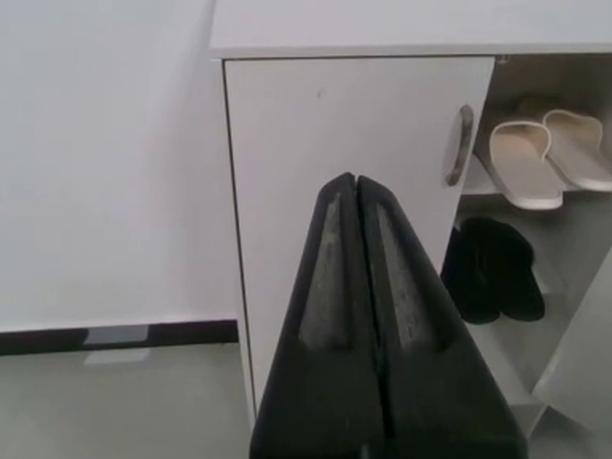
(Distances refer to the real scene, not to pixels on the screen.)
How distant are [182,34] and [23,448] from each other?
917 mm

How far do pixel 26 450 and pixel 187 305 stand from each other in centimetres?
44.1

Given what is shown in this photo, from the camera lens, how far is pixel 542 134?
775 mm

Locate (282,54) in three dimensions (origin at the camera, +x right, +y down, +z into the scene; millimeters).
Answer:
(-21, -159, 464)

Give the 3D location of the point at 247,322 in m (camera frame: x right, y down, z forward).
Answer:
(-0.080, 0.128, 0.715)

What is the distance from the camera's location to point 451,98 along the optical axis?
53.0cm

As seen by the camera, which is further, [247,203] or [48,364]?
[48,364]

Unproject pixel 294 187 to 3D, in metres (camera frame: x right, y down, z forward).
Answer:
(-0.013, -0.048, 0.572)

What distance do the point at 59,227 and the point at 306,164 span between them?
0.669 meters

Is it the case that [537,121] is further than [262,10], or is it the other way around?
[537,121]

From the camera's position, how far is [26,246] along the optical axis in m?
1.037

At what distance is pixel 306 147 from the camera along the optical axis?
1.767ft

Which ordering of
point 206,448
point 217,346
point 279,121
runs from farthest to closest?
point 217,346
point 206,448
point 279,121

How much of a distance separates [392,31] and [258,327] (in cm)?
43.6

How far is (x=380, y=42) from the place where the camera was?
0.476 m

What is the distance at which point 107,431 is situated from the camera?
3.709 feet

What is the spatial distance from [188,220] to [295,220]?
0.486 meters

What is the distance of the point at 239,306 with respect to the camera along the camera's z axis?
2.263 ft

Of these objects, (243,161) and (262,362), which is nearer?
(243,161)

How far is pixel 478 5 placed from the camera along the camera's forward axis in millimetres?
566

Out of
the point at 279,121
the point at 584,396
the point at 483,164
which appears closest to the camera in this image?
the point at 279,121

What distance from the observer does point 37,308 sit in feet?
3.821

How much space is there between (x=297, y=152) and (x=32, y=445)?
3.155 feet
